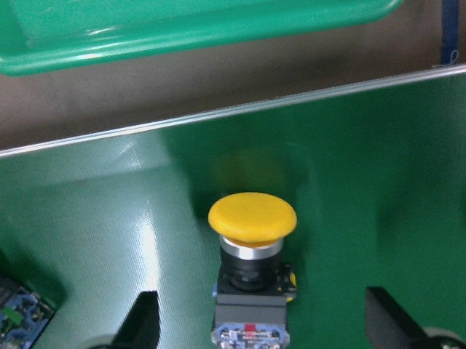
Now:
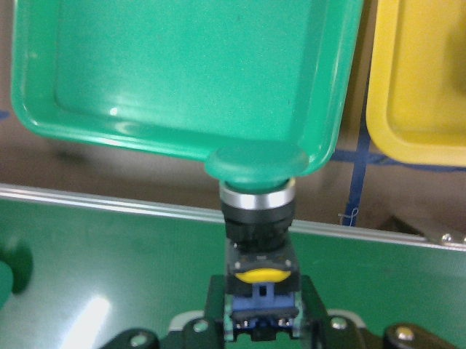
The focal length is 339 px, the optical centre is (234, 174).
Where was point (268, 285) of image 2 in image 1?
moved
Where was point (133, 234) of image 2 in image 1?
[179, 158]
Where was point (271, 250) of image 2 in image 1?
moved
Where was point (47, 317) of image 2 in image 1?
[105, 297]
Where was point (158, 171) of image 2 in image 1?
[179, 82]
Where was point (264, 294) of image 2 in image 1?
moved
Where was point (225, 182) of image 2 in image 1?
moved
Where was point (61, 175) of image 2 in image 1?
[62, 127]
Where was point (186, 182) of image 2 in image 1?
[219, 85]
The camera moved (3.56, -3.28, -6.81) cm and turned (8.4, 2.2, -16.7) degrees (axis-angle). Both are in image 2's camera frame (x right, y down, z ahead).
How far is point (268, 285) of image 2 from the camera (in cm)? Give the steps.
Match in image 1: it moved, so can't triangulate
Estimated depth ≈ 12.6 cm
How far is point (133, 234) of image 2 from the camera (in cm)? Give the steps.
Match in image 1: (179, 158)
Lens distortion: small
With the camera's turn undone = (179, 158) rotated by (-8.4, -2.2, 16.7) degrees = (165, 190)
Shift in y = 190 - 234 = -44 px
Pixels from centre = 190 - 174 = 16 px
Depth = (focal length * move down - pixels from centre * move ahead) / shift = (339 * (-3.28) - 16 * (-6.81)) / (-44) = (-1111.92 - (-108.96)) / (-44) = -1002.96 / (-44) = 22.8 cm
